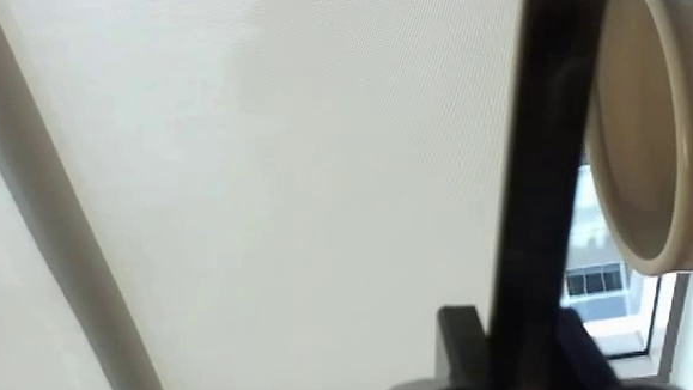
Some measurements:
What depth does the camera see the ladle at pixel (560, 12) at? Roughly 12 centimeters
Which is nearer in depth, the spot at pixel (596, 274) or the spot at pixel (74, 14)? The spot at pixel (74, 14)
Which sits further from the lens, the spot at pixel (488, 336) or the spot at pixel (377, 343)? The spot at pixel (377, 343)
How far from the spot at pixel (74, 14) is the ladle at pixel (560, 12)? Roughly 93 centimeters
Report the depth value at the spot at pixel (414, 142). Roughly 115 centimeters
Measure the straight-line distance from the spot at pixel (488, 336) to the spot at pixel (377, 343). Roughly 126 centimeters
